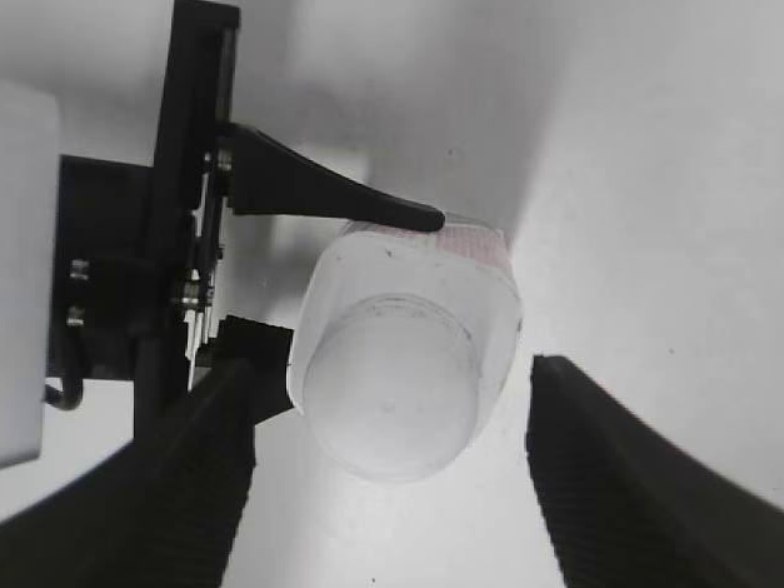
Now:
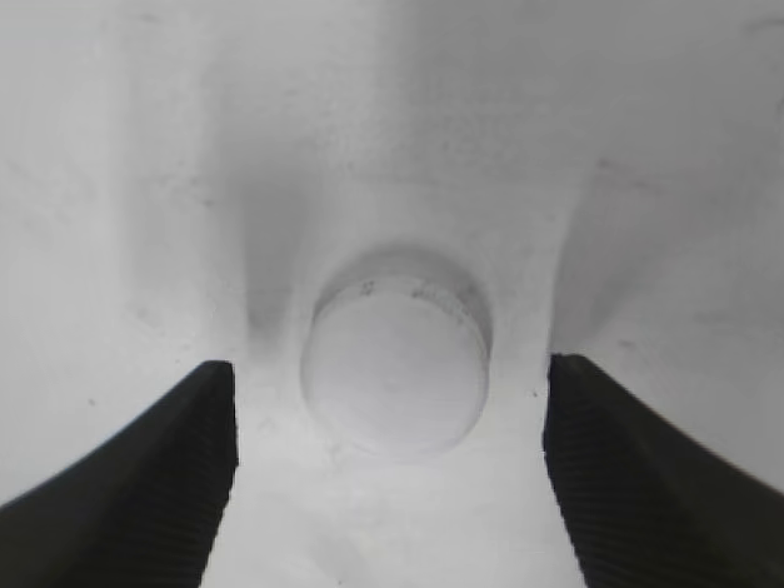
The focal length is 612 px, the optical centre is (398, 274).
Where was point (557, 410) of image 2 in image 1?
on the gripper
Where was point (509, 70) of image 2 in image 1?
out of view
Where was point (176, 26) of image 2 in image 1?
out of view
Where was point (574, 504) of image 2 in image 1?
on the gripper
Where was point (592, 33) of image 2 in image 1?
out of view
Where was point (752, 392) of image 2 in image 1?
out of view
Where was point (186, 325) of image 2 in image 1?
[756, 334]
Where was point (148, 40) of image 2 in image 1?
out of view
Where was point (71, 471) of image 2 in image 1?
on the gripper
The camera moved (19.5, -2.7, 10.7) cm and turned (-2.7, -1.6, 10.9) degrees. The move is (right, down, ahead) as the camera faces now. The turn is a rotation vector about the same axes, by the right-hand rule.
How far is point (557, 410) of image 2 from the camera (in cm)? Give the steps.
Same point in image 1: it moves with the camera, so can't triangulate
Depth by eye ~ 11.3 cm
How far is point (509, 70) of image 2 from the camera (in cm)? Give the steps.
Same point in image 1: out of view, so can't triangulate
Depth by eye ~ 10.8 cm
